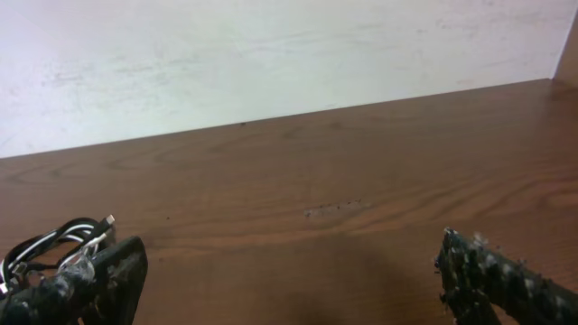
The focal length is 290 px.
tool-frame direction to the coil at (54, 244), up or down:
Down
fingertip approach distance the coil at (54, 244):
22 centimeters
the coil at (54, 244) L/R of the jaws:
Left
